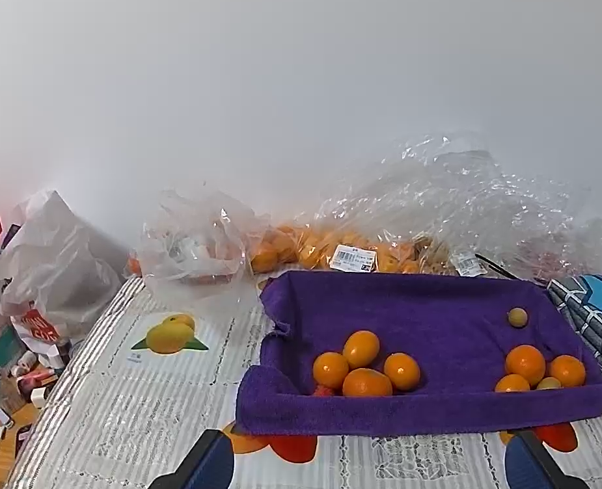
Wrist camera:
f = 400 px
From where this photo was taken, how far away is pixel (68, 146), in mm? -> 614mm
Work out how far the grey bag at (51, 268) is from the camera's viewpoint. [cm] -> 51.5cm
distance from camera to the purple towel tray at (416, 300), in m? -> 0.475m
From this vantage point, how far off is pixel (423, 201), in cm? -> 57.6cm
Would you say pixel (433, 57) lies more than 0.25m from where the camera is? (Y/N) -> Y
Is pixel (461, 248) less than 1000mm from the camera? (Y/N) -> Y
